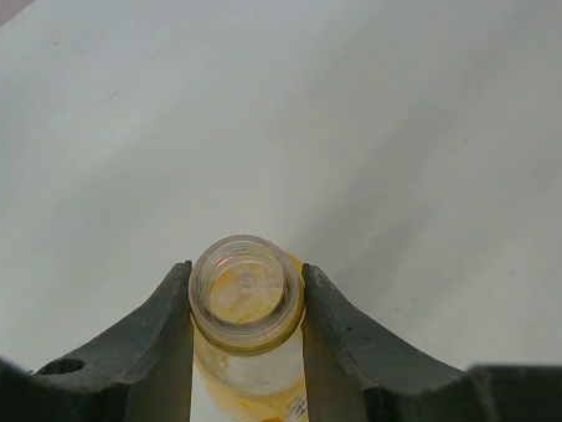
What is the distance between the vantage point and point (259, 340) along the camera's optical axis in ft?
0.427

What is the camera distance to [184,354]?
0.111 meters

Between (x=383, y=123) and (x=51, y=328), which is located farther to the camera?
(x=383, y=123)

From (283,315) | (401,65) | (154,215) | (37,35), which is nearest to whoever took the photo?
(283,315)

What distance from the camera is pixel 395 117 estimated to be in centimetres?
46.9

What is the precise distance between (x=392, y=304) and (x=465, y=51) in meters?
0.278

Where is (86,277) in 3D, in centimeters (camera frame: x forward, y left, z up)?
(42.8, 17.6, -6.0)

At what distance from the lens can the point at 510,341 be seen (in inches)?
13.98

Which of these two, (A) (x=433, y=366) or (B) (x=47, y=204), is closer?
(A) (x=433, y=366)

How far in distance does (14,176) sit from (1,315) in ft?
0.512

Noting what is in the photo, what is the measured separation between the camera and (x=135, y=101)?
52.8 centimetres

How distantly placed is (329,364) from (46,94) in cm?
56.8

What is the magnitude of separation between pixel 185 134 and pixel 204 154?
0.116 ft

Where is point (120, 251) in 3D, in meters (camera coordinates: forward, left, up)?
(0.437, 0.147, -0.037)

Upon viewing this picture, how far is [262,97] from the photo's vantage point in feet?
1.658

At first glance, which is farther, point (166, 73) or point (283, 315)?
point (166, 73)

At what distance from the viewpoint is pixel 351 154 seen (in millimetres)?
455

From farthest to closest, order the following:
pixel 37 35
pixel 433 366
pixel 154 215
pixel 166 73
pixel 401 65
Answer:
pixel 37 35
pixel 166 73
pixel 401 65
pixel 154 215
pixel 433 366

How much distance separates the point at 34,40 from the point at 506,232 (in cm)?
59.2

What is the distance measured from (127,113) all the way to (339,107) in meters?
0.227

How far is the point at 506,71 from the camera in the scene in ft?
1.568

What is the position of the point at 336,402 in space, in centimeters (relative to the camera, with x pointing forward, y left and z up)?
(8.4, -1.0, -3.3)

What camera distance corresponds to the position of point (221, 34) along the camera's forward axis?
56.3 cm
